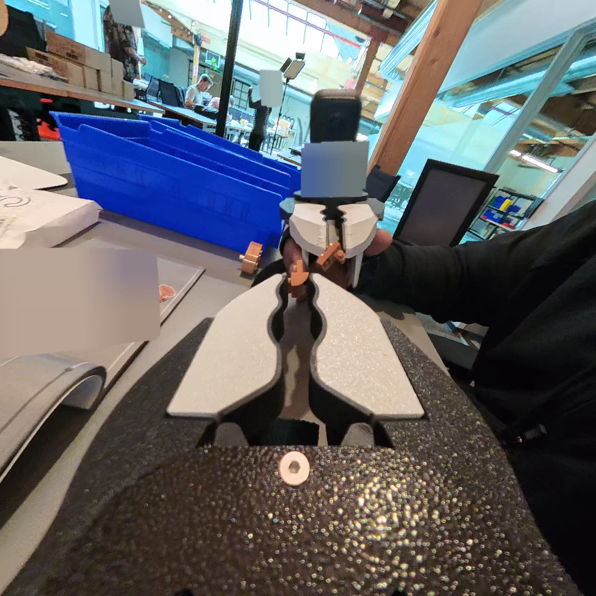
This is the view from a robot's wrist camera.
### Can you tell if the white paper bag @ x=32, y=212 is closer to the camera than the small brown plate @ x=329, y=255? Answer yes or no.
no

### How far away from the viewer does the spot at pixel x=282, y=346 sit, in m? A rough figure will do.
It's roughly 0.25 m from the lens.

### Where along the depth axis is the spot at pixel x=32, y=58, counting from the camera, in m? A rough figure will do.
The depth is 1.85 m.

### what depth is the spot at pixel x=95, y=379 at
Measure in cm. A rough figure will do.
It's roughly 15 cm from the lens.

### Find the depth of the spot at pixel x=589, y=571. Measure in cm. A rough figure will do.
Somewhere near 17 cm.

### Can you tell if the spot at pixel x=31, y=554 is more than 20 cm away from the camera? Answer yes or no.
no

